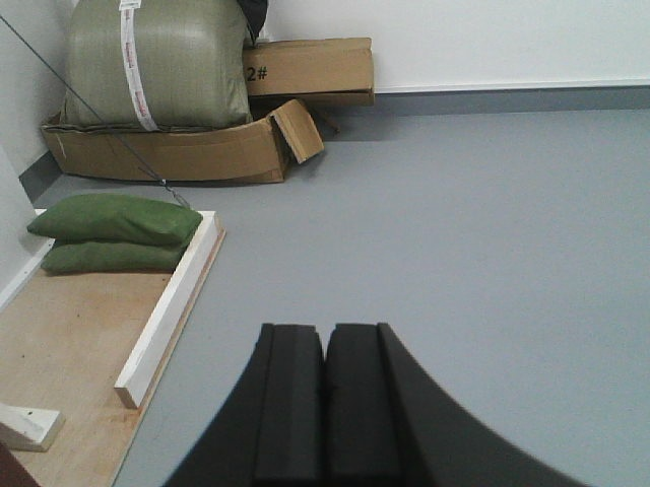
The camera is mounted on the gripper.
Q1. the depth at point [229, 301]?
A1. 1426 millimeters.

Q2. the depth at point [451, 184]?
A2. 1804 millimeters.

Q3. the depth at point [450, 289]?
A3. 1389 millimeters.

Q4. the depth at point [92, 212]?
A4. 1478 millimeters.

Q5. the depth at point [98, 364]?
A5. 1260 millimeters.

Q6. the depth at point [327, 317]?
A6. 1347 millimeters.

